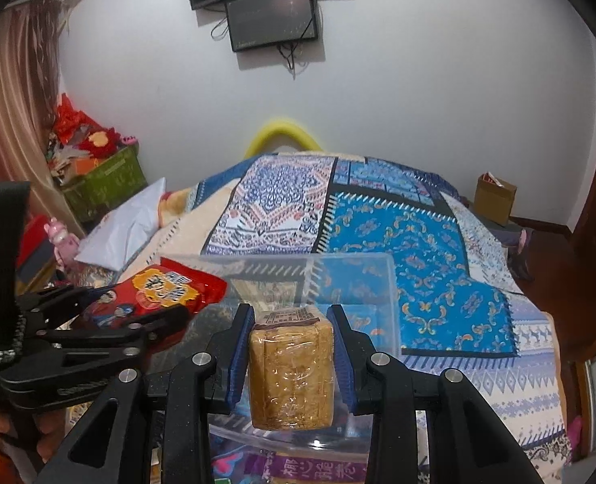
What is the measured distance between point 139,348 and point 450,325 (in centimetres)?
27.3

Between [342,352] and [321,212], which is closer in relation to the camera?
[342,352]

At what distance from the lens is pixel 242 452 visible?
0.155 metres

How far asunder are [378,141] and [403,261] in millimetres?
1020

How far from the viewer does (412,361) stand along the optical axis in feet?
0.648

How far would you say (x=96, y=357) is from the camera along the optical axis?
77 mm

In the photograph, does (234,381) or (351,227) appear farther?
(351,227)

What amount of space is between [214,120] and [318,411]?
1.398 m

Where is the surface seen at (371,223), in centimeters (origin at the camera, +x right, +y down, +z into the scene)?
(11.0, -2.8, 36.3)

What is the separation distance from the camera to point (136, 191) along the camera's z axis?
54.63 inches

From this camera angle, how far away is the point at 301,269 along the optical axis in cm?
29.5

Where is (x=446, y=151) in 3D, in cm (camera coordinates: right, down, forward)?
(77.2, -47.5, 106.7)

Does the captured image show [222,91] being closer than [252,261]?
No

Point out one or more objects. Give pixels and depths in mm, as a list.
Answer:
- patterned blue quilt (416, 243): 337 mm
- tan wrapped biscuit block (289, 372): 92 mm
- cardboard box (495, 198): 854 mm

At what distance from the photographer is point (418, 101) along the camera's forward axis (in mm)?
946

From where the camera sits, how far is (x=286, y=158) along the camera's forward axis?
516 mm

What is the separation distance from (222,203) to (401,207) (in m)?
0.307

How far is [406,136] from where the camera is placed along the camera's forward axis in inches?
42.40
